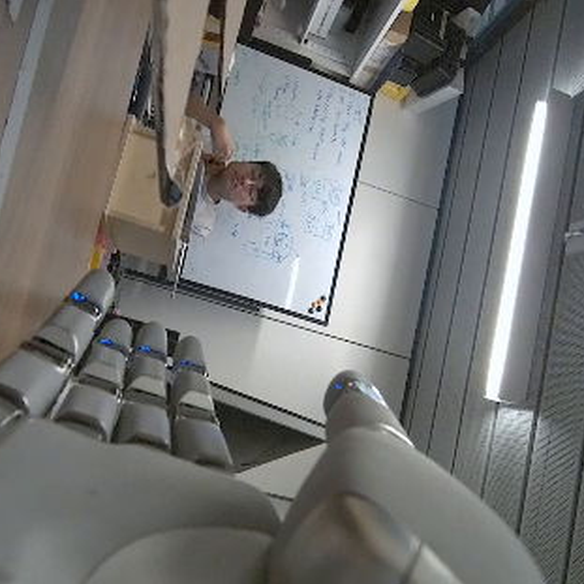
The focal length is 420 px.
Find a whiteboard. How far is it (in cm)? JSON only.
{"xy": [297, 113], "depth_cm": 212.0}
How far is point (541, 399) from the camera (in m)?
1.61
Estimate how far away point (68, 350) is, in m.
0.12
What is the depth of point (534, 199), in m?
1.70
